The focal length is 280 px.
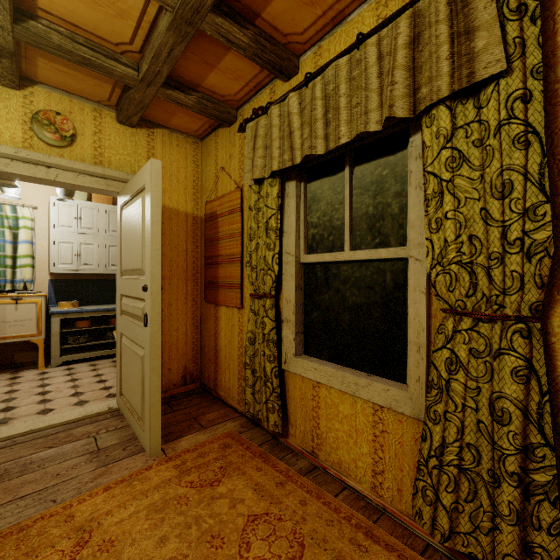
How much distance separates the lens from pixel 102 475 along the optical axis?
1.83 meters

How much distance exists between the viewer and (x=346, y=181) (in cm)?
182

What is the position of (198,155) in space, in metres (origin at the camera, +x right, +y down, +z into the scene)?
(-0.96, -1.46, 3.27)

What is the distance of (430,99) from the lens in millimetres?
1214

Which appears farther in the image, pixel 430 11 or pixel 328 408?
pixel 328 408

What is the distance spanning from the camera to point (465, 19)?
3.66 feet

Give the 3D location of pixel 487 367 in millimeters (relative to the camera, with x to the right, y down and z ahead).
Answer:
(834, 353, 1124)

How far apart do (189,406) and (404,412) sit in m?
2.16

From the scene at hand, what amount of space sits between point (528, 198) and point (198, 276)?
295cm

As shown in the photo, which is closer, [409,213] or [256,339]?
[409,213]

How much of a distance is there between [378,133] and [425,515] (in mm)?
1974

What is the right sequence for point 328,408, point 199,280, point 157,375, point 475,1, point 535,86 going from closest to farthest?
point 535,86 < point 475,1 < point 328,408 < point 157,375 < point 199,280

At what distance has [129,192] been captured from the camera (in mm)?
2418

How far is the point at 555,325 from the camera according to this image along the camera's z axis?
3.42 ft

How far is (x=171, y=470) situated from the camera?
1.86 metres

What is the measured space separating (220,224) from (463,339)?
2.37 meters

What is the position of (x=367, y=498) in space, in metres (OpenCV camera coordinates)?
(0.51, 1.28, 1.64)

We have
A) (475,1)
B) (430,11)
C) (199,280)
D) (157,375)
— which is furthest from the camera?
(199,280)

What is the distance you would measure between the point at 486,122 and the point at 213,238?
2459 millimetres

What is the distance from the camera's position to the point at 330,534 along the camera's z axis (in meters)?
1.40

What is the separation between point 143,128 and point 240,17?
164 centimetres

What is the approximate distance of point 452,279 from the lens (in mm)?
1180

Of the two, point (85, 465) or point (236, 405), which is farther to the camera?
point (236, 405)
